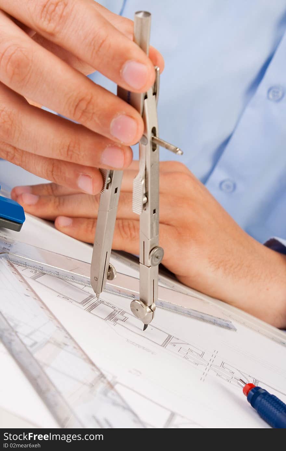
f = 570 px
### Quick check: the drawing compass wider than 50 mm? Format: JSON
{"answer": false}

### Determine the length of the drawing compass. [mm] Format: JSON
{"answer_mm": 140}

